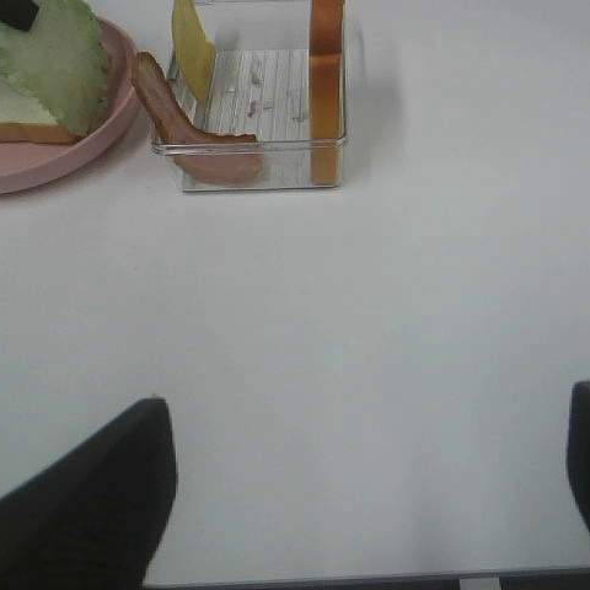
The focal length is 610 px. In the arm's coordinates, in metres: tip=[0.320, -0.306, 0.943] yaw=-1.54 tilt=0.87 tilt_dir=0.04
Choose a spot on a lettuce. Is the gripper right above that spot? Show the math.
Lettuce: at (55, 64)
Spot straight below the gripper: (357, 547)
Error right in the image ≈ -0.218 m
Error up in the image ≈ 0.325 m
Image right, in the arm's axes = (cos(yaw), sin(yaw)) = (cos(-1.54), sin(-1.54)) = (0.031, -1.000)
Image up, in the arm's axes = (-sin(yaw), cos(yaw)) = (1.000, 0.031)
Move = error right · image right + error up · image up = -0.218 · (0.031, -1.000) + 0.325 · (1.000, 0.031) = (0.318, 0.228) m
New position = tip + move = (0.320, -0.306) + (0.318, 0.228) = (0.638, -0.078) m
Distance to move = √(0.318² + 0.228²) = 0.391 m
Lined up (within 0.02 m)? 0.391 ≥ 0.02, so no
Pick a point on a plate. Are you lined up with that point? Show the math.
Plate: at (22, 165)
Spot straight below the gripper: (357, 547)
Error right in the image ≈ -0.249 m
Error up in the image ≈ 0.269 m
Image right, in the arm's axes = (cos(yaw), sin(yaw)) = (cos(-1.54), sin(-1.54)) = (0.031, -1.000)
Image up, in the arm's axes = (-sin(yaw), cos(yaw)) = (1.000, 0.031)
Move = error right · image right + error up · image up = -0.249 · (0.031, -1.000) + 0.269 · (1.000, 0.031) = (0.261, 0.257) m
New position = tip + move = (0.320, -0.306) + (0.261, 0.257) = (0.581, -0.049) m
Distance to move = √(0.261² + 0.257²) = 0.366 m
Lined up (within 0.02 m)? 0.366 ≥ 0.02, so no
